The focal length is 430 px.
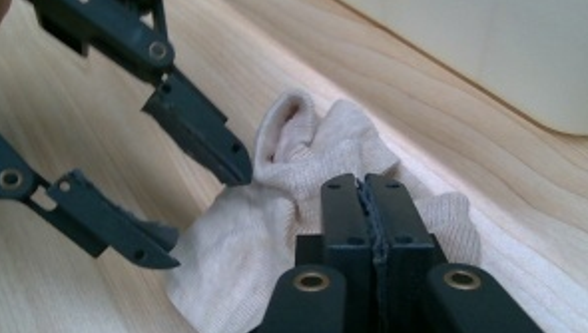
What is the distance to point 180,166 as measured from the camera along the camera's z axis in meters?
0.196

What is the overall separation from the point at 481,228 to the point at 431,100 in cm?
6.5

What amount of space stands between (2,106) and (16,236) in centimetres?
8.6

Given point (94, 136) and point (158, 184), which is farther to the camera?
point (94, 136)

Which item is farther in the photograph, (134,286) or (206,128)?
(134,286)

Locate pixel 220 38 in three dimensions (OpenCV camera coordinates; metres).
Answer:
(-0.039, -0.069, 0.240)

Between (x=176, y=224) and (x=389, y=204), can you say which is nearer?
(x=389, y=204)

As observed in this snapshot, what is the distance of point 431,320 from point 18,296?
0.173 m

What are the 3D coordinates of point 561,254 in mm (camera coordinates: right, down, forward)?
(95, 31, 147)

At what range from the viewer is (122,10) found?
0.423 feet

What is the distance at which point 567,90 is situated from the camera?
0.500 ft

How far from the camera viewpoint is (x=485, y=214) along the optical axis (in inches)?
6.29

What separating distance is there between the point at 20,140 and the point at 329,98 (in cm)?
15.3

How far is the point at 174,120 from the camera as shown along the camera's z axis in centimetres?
14.1

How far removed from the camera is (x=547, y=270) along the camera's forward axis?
0.145 meters

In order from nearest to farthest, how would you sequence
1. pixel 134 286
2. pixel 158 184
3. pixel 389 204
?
1. pixel 389 204
2. pixel 134 286
3. pixel 158 184

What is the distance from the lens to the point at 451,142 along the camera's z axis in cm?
18.0

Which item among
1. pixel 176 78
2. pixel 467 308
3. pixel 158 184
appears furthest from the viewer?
pixel 158 184

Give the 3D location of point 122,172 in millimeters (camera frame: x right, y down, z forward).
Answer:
(-77, 3, 200)

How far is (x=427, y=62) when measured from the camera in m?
0.206

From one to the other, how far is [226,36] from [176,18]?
0.123ft

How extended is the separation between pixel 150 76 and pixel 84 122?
0.101 m

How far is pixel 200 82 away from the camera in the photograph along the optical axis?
22.3cm
